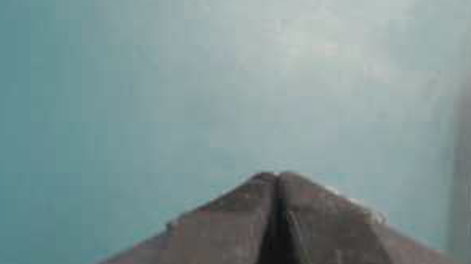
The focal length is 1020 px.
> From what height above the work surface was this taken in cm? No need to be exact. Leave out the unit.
19
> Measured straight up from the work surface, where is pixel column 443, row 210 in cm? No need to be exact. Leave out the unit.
0
